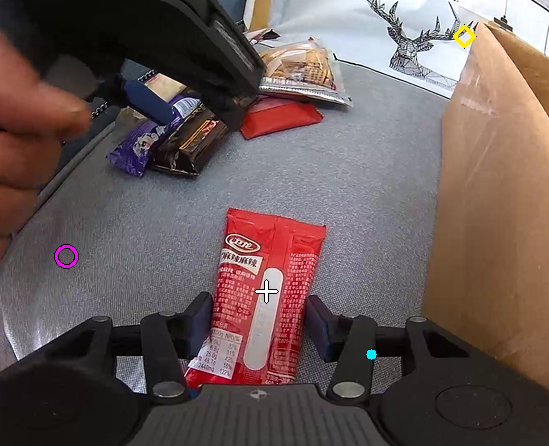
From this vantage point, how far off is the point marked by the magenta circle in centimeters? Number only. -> 17.7
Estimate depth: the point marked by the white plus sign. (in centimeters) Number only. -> 14.8
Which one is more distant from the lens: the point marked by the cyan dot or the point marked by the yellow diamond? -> point marked by the yellow diamond
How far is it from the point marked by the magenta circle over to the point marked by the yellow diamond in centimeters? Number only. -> 60.2
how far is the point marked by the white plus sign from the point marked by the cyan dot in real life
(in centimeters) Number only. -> 8.1
